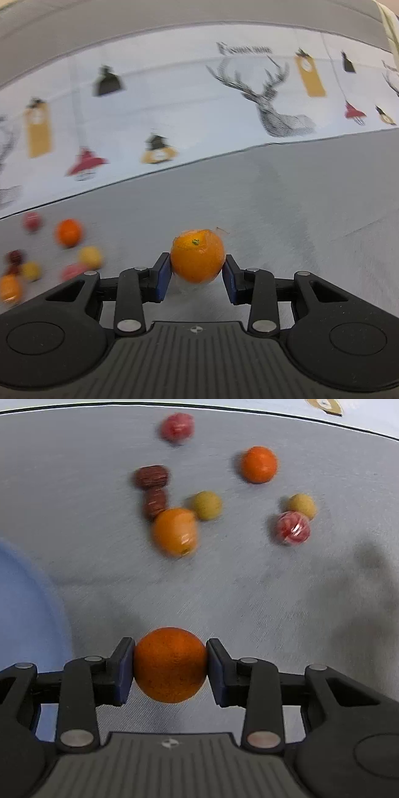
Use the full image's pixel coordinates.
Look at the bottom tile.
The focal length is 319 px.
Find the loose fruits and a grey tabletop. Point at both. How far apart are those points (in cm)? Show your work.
Loose fruits: at (175, 531), depth ≈ 24.3 cm
Grey tabletop: at (267, 591), depth ≈ 25.6 cm
Difference across the image ≈ 9.0 cm
Depth difference = 25.6 - 24.3 = 1.3 cm
Distance = √(difference across the image² + depth difference²) = √(9.0² + 1.3²) = 9.1 cm
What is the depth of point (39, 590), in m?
0.209
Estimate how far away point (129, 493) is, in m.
0.276
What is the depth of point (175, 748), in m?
0.058
